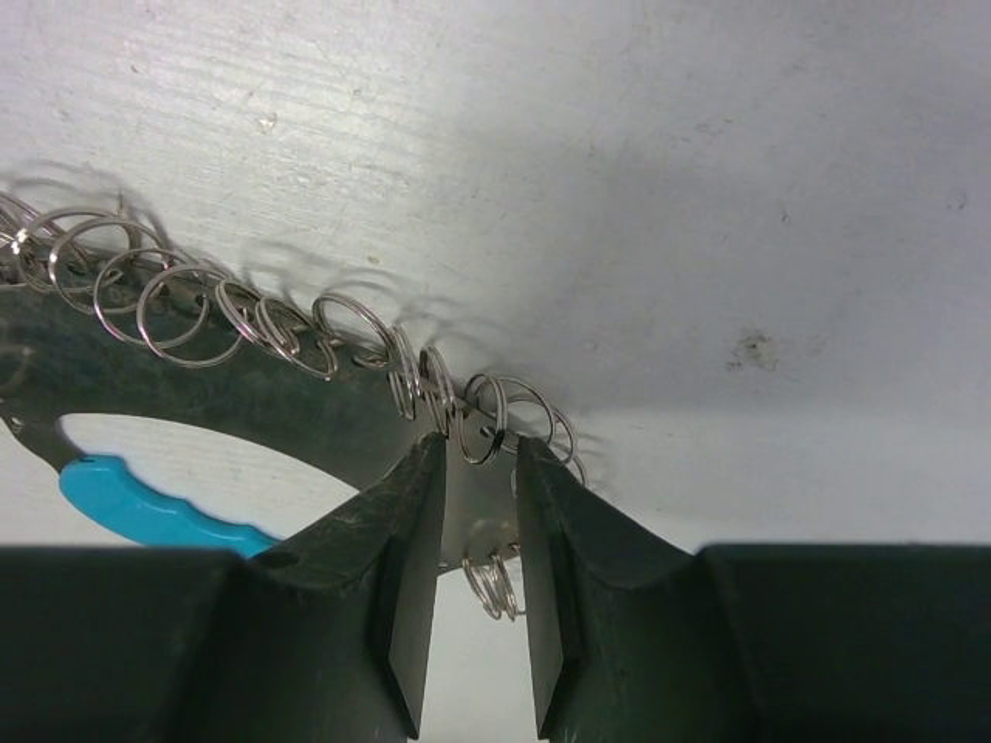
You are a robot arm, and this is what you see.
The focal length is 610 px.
Is the blue segment left or right of the gripper, and by how much? Reply in plain English.
Answer:
Close to 12.2 centimeters left.
remaining gripper advance to the blue segment? Reply in plain English.
Answer:
Estimated 1.3 centimeters.
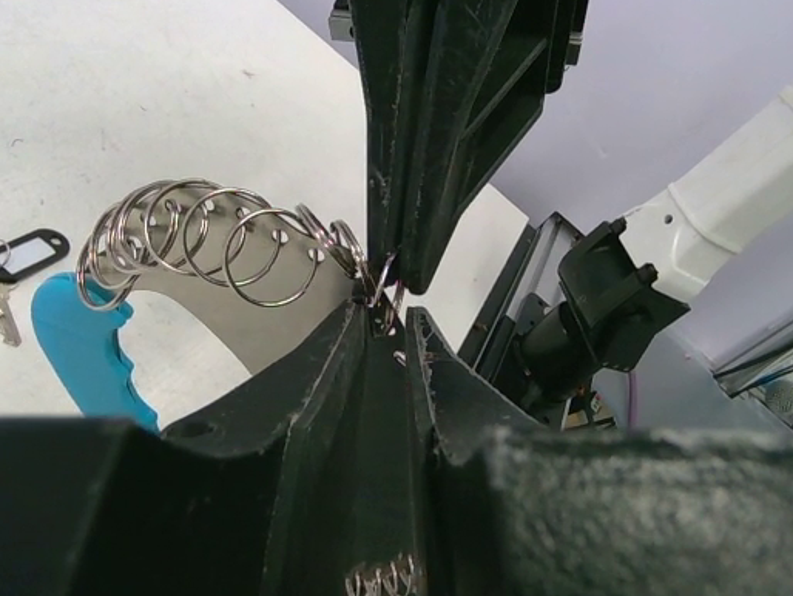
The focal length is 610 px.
Is the coil near (158,230) left or right of the gripper, and by how much? Reply in plain English.
Answer:
Close to 5.3 centimeters left.
remaining gripper advance to the coil near (158,230)? Reply in plain English.
Answer:
Estimated 1.1 centimeters.
